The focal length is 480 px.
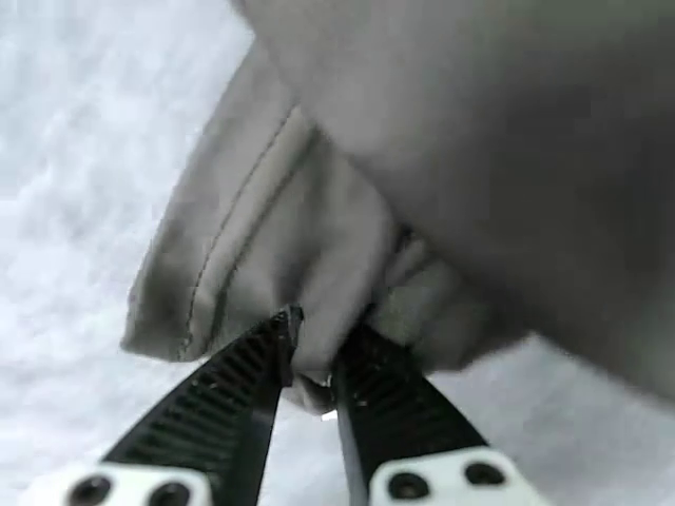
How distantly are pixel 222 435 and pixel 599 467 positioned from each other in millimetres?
142

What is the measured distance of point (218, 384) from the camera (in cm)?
10.0

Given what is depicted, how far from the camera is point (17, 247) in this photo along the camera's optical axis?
0.11 metres

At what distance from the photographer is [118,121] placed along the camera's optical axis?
96 mm

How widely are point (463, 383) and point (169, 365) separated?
0.08m

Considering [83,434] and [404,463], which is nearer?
[404,463]

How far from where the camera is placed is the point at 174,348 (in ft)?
0.42

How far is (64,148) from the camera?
0.10 m

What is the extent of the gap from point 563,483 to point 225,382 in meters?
0.14

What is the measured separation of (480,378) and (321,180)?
71 mm

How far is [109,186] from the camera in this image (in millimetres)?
103

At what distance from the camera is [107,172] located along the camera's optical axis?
0.10m

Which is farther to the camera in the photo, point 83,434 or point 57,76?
point 83,434

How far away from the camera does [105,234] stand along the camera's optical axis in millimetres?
110

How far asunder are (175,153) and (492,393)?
109 mm

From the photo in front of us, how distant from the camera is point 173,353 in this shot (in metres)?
0.13

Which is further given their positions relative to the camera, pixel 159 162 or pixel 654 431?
pixel 654 431

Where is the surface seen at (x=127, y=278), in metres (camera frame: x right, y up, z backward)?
(-0.048, -0.008, -0.117)

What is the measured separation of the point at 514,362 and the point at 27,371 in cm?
13.4

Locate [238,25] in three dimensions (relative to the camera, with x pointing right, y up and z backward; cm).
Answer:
(-1.6, 4.0, -8.7)

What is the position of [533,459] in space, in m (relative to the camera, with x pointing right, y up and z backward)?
(0.069, -0.070, -0.160)
